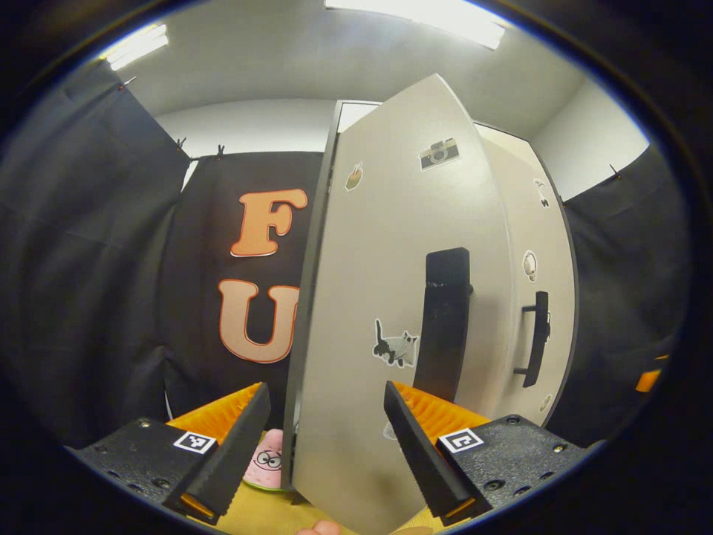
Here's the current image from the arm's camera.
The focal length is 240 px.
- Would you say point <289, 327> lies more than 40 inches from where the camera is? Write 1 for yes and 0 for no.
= 0
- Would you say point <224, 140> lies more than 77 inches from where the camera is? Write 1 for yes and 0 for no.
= 0
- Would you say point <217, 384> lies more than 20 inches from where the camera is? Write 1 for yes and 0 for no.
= 1
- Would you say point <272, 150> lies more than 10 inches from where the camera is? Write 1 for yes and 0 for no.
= 1
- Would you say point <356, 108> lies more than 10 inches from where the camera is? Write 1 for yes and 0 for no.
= 1
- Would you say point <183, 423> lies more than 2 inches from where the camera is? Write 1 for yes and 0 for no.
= 1
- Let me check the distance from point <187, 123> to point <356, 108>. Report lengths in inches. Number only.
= 79.5
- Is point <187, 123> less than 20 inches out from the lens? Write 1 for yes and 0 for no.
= 0
